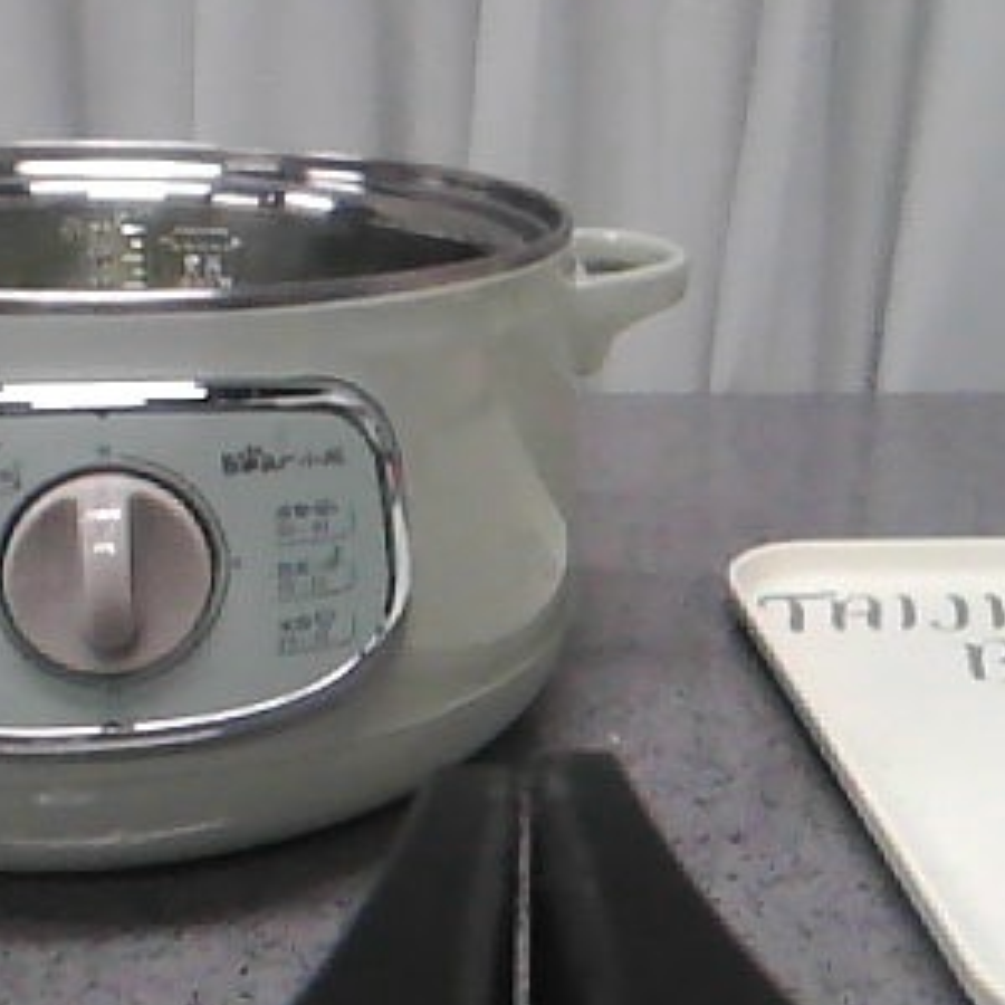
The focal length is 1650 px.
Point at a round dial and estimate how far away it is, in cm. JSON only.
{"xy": [105, 564], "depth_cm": 31.0}
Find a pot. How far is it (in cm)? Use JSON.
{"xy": [68, 504], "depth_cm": 31.2}
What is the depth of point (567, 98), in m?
0.76
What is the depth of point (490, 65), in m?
0.74
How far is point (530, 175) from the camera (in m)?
0.76
